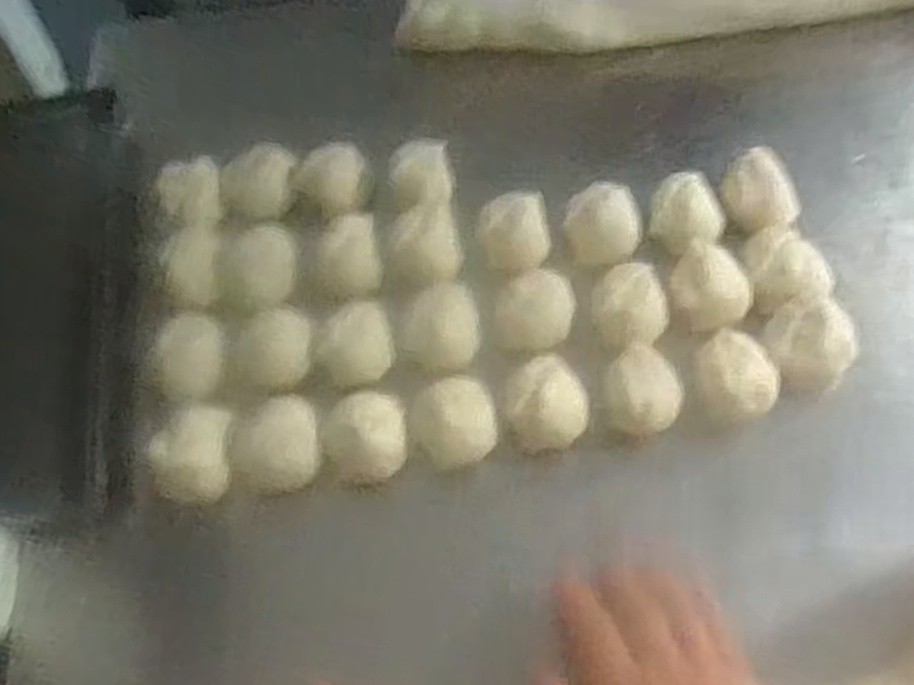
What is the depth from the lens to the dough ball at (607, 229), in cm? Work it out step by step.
Edges: (603, 181), (603, 266)
Real size across the line of sight ~ 5.8 cm
Size in pixels = 266 - 181 = 85 px
Focal length ~ 840 px
Distance = focal length * real size / size in pixels = 840 * 5.8 / 85 = 57.3 cm
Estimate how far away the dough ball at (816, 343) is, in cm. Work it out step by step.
Edges: (761, 341), (859, 341)
Real size across the line of sight ~ 6.0 cm
Size in pixels = 859 - 761 = 98 px
Distance = focal length * real size / size in pixels = 840 * 6.0 / 98 = 51.4 cm
